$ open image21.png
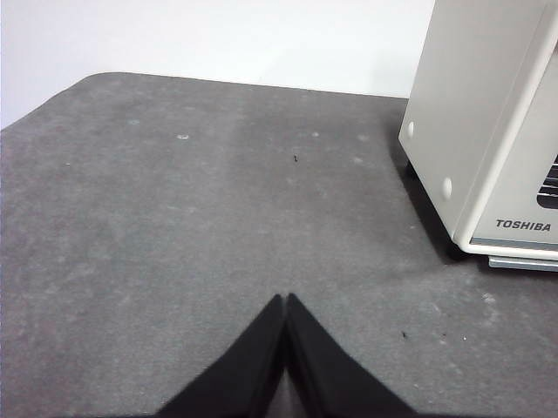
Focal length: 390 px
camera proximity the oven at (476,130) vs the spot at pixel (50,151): the oven at (476,130)
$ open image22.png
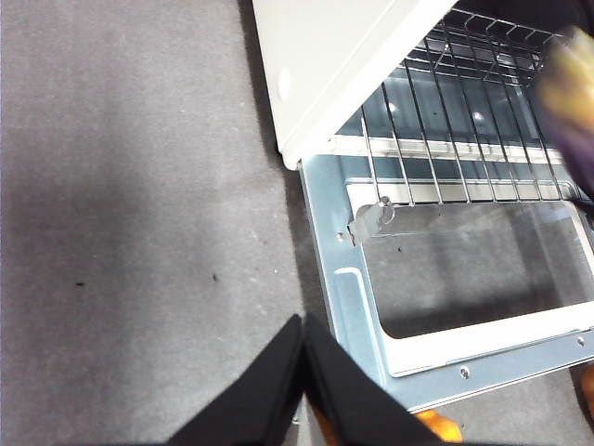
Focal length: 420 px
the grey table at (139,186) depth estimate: 26.6 cm
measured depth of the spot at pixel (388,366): 24.6 cm
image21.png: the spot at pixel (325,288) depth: 29.7 cm
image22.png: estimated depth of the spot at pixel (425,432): 6.5 cm
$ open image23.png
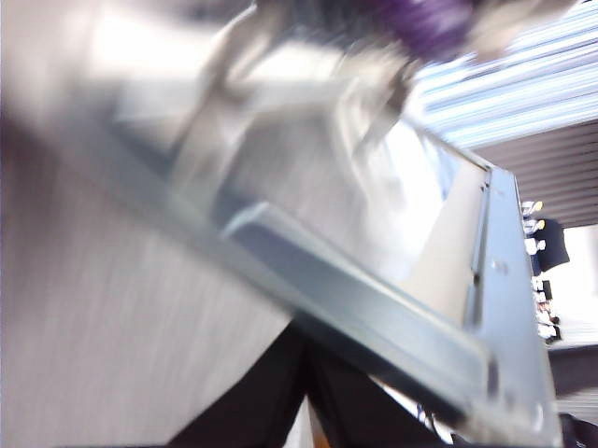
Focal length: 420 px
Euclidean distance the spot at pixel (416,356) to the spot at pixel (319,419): 2.8 cm
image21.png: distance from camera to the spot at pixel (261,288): 29.1 cm
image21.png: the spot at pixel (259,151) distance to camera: 48.4 cm
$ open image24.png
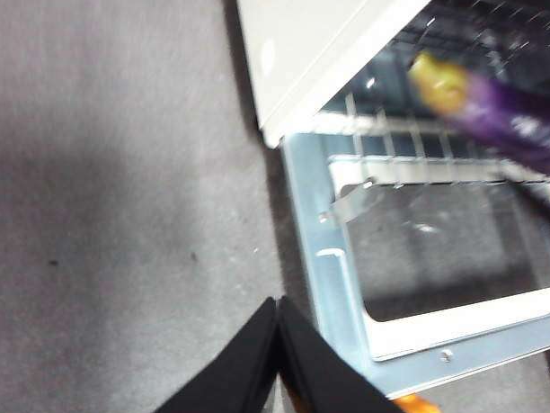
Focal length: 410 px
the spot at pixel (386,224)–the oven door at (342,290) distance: 10.4 cm
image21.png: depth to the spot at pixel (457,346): 26.4 cm
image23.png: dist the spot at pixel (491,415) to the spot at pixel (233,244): 8.2 cm
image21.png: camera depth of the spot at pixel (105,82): 64.9 cm
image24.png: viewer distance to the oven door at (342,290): 23.8 cm
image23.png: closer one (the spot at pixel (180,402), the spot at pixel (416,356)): the spot at pixel (416,356)
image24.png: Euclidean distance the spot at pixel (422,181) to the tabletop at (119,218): 23.7 cm
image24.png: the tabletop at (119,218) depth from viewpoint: 23.9 cm
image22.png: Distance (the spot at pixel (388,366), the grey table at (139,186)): 18.7 cm
